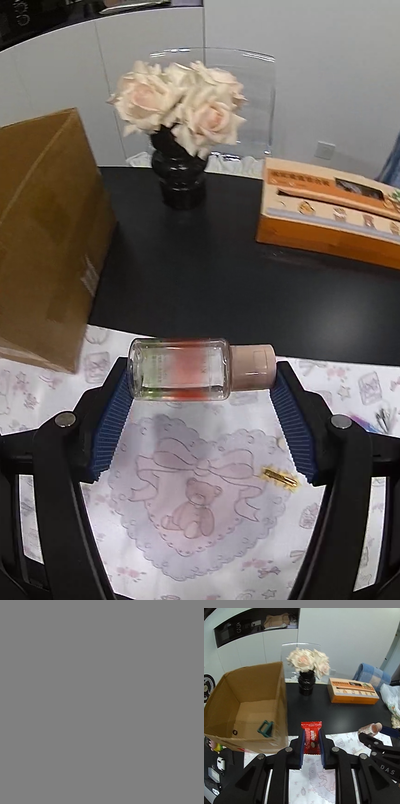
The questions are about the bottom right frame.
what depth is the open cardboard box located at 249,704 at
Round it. 45 cm.
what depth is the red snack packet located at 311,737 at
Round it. 12 cm.
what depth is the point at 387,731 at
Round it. 12 cm.
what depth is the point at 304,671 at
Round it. 35 cm.
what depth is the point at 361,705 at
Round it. 49 cm.
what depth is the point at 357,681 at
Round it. 51 cm.
